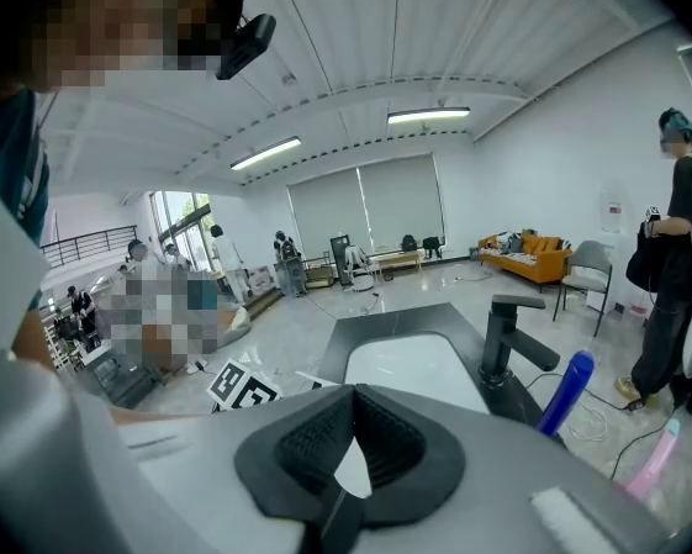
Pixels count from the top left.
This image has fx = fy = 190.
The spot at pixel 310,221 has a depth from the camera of 4.67 m.
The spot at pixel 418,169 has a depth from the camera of 3.97 m.
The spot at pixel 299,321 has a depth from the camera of 2.88 m.
